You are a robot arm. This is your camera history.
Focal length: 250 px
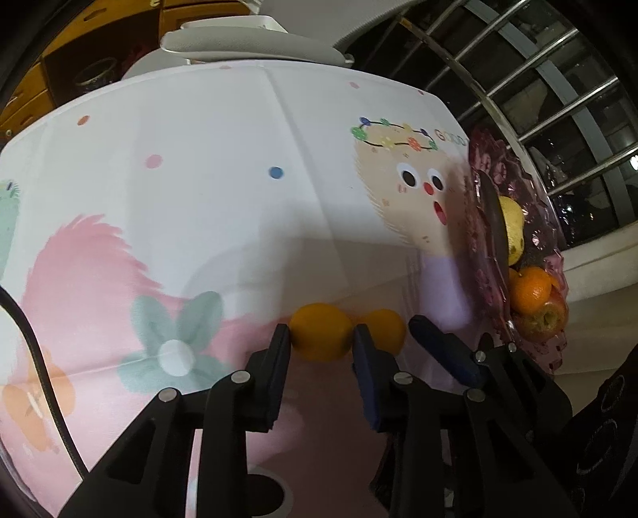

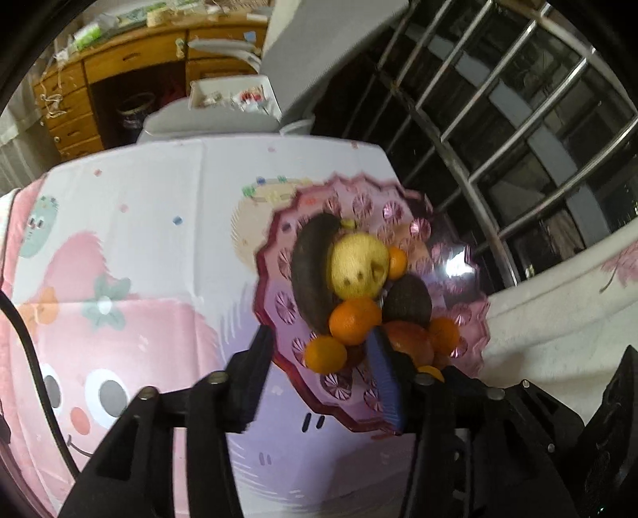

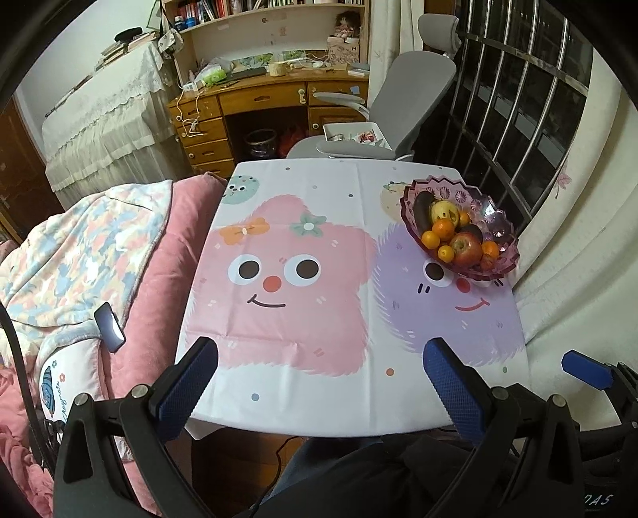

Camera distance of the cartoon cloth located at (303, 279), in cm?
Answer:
44
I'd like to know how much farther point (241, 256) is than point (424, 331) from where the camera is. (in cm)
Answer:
10
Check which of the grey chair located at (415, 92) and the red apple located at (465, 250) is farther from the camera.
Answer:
grey chair
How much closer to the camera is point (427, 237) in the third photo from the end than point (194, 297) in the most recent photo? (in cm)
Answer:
23
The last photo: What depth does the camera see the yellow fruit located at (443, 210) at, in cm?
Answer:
44
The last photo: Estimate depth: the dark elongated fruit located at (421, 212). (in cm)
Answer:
44
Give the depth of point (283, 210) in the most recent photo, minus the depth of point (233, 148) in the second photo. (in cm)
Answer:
21
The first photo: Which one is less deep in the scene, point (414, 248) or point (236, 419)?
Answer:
point (236, 419)
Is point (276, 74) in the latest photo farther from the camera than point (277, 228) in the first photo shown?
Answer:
yes
